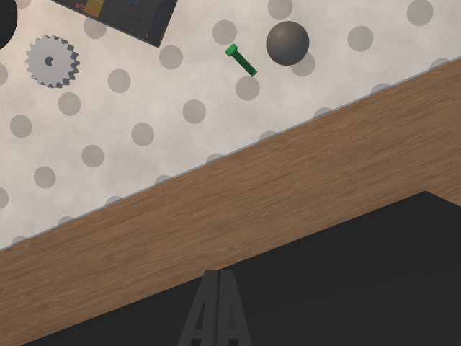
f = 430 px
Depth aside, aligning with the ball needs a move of 5.0 cm right and 2.0 cm up.
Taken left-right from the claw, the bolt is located 0.9 cm right.
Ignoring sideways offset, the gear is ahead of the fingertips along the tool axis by 33.4 cm.
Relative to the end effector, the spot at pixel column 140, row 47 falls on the left.
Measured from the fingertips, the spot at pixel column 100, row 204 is 35.8 cm away.
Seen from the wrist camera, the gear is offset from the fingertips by 18.6 cm left.
